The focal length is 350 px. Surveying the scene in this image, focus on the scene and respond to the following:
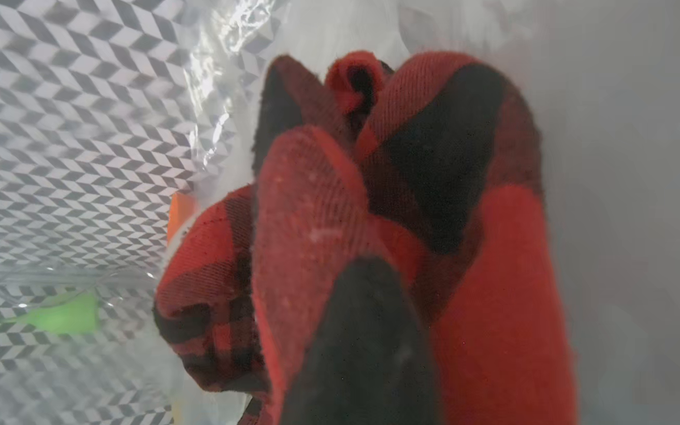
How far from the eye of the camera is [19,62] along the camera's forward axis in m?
0.330

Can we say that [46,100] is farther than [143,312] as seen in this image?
No

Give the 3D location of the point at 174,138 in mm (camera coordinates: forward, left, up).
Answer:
(467, 234, 97)

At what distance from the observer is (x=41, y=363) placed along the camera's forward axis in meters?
0.573

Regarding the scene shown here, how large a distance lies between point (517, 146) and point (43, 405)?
0.829 metres

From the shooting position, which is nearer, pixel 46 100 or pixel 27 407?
pixel 46 100

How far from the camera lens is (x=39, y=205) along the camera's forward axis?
0.505m

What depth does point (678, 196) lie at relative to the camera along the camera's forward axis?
0.108 metres

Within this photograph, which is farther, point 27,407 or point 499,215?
point 27,407

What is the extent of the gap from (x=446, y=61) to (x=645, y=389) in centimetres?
10.1

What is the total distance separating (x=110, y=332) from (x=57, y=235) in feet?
0.716

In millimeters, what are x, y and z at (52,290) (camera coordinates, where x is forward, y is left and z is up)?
(634, 600, -150)

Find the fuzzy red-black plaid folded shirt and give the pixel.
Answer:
[486, 300]

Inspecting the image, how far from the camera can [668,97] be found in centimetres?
11.2

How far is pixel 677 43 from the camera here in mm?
112

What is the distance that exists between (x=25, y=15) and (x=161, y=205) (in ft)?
1.077

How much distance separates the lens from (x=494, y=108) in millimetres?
76

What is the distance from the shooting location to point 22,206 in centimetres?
49.7
